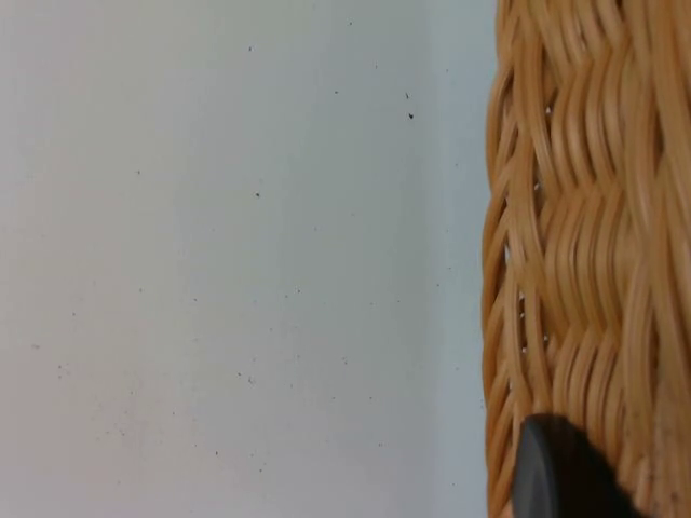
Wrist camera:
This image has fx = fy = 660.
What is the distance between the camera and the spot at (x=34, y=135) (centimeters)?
25.7 centimetres
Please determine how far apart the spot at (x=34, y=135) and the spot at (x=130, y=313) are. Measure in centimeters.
7.8 centimetres
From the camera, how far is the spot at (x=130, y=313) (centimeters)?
27.0 centimetres
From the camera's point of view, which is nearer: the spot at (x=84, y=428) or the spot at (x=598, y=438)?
the spot at (x=598, y=438)
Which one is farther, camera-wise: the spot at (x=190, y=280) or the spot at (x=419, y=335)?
the spot at (x=419, y=335)
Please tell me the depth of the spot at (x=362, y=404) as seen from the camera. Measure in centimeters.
31.9 centimetres
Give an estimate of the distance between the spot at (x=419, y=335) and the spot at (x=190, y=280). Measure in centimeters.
12.0 centimetres
